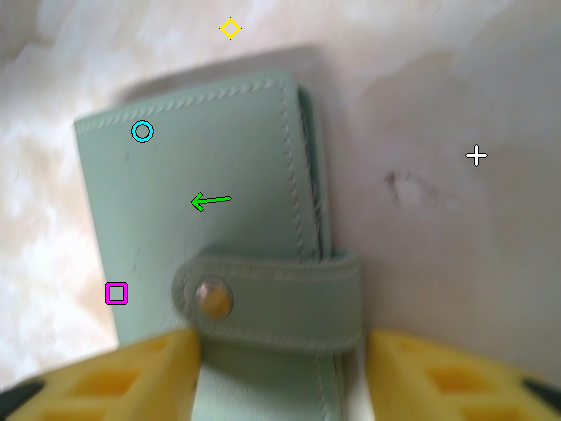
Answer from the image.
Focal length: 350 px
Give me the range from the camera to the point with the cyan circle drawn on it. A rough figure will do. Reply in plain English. 9 centimeters from the camera.
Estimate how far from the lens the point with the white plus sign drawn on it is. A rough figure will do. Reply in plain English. The point with the white plus sign drawn on it sits about 7 centimeters away.
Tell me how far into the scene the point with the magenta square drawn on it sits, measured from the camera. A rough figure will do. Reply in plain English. The depth is 11 centimeters.
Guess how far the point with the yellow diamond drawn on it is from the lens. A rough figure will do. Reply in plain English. It's about 9 centimeters away.
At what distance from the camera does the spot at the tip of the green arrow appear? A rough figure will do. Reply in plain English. The spot at the tip of the green arrow sits about 9 centimeters away.
